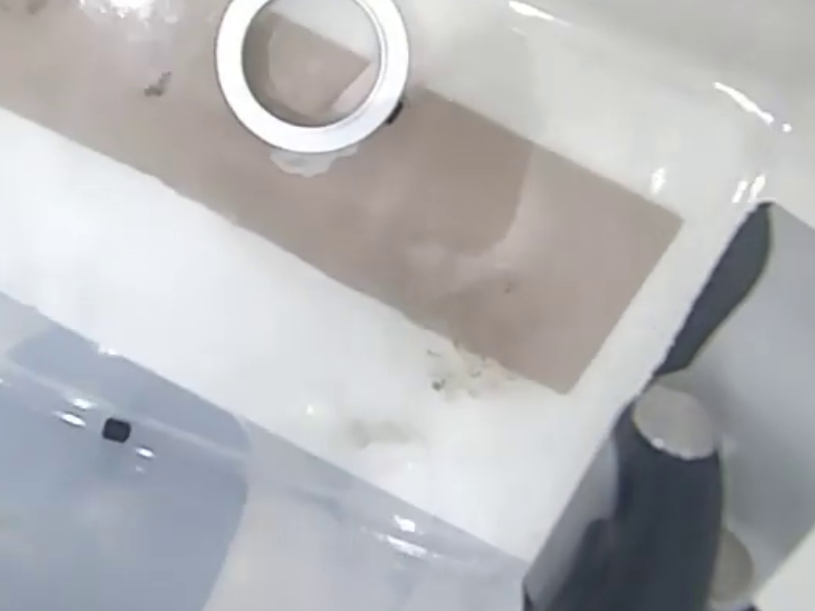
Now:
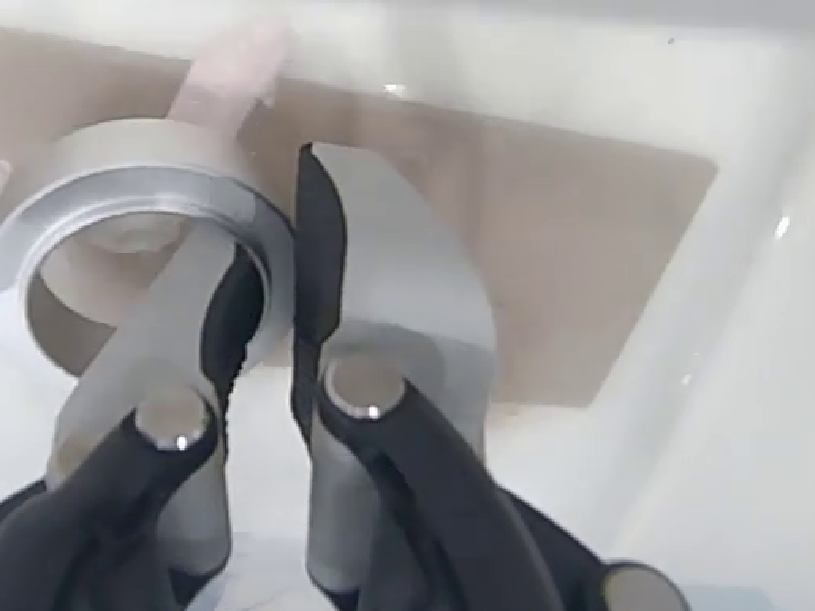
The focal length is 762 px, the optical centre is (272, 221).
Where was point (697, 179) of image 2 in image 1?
[667, 227]
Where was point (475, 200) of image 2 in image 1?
[519, 200]
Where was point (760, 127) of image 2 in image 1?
[710, 201]
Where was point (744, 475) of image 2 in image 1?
hidden
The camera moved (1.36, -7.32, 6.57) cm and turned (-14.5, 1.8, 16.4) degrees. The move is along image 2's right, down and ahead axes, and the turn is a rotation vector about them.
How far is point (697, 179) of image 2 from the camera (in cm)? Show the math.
Same point in image 1: (667, 227)
Lens distortion: small
With the camera's turn undone = (667, 227) rotated by (14.5, -1.8, -16.4) degrees = (613, -80)
Disparity in y = -80 − 179 = -259 px
Pixels from centre = -80 − 221 = -301 px
Depth = (focal length × move down − pixels from centre × move ahead) ÷ disparity = (762 × (-7.32) − (-301) × 6.57) ÷ (-259) = (-5577.84 − (-1977.57)) ÷ (-259) = -3600.27 ÷ (-259) = 13.9 cm
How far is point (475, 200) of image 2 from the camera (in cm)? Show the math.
Same point in image 1: (519, 200)
Lens distortion: small
With the camera's turn undone = (519, 200) rotated by (14.5, -1.8, -16.4) degrees = (460, -65)
Disparity in y = -65 − 200 = -265 px
Pixels from centre = -65 − 221 = -286 px
Depth = (focal length × move down − pixels from centre × move ahead) ÷ disparity = (762 × (-7.32) − (-286) × 6.57) ÷ (-265) = (-5577.84 − (-1879.02)) ÷ (-265) = -3698.82 ÷ (-265) = 14.0 cm
